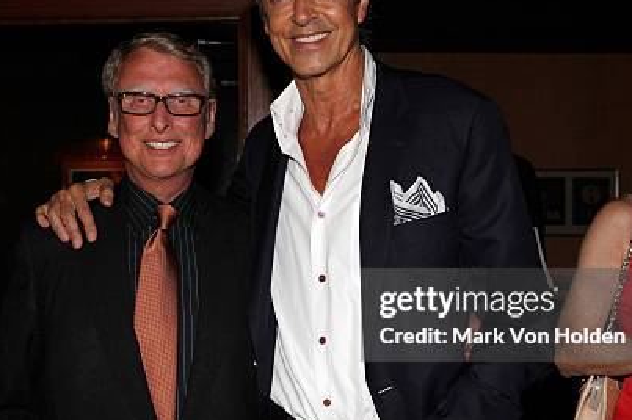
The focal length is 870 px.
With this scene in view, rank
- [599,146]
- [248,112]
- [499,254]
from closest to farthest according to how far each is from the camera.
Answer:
[499,254], [248,112], [599,146]

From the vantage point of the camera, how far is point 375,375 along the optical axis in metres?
1.77

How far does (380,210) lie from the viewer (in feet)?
5.85

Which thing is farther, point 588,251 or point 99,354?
point 588,251

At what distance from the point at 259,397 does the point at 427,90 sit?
77 cm

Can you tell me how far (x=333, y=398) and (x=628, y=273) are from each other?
81 centimetres

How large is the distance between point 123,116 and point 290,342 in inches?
25.1

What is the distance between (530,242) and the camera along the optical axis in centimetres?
176

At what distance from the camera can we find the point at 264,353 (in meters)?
1.91

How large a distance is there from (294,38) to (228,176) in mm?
1244

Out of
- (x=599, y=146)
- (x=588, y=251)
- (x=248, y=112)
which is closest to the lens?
(x=588, y=251)

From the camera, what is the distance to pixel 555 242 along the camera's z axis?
715 cm

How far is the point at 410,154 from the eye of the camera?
1.80m

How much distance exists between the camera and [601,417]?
2168 mm

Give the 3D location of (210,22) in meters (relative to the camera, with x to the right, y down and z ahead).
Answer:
(-0.34, -0.61, 2.80)

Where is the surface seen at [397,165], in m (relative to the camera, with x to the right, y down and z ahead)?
(0.17, -0.09, 1.80)

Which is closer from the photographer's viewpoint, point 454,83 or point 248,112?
point 454,83

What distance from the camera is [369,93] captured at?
1.94 metres

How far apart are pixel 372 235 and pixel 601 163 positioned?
19.3ft

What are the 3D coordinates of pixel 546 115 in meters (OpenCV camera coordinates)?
(1.88, -0.78, 7.21)

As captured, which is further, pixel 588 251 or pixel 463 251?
pixel 588 251

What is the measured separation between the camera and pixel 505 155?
69.6 inches

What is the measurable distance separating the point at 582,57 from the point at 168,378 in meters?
6.20
